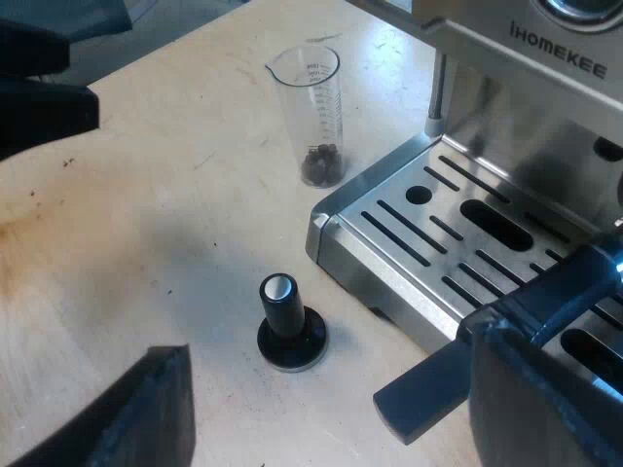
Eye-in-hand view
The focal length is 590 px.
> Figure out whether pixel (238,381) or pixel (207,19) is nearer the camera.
The closer one is pixel (238,381).
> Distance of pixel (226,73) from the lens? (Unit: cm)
About 64 centimetres.
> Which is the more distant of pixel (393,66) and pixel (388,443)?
The farther one is pixel (393,66).
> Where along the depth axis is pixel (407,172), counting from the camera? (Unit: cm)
Depth: 45 centimetres.
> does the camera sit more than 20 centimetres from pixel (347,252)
Yes
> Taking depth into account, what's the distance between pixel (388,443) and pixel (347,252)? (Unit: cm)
Looks like 13 centimetres.
